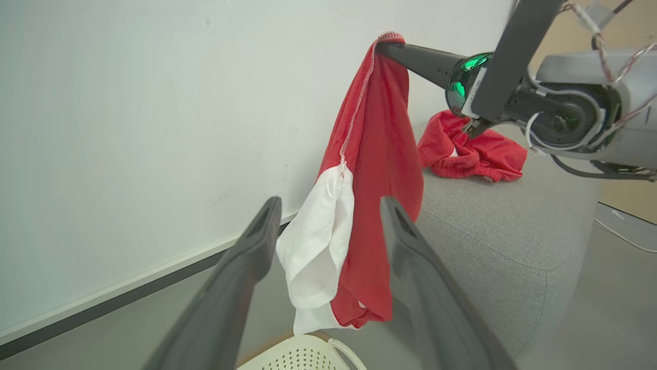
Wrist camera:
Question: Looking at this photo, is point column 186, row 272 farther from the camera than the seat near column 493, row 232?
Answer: yes

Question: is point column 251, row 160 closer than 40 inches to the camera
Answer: yes

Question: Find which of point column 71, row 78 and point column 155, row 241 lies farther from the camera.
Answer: Checking point column 71, row 78 against point column 155, row 241, the farther from the camera turns out to be point column 155, row 241.

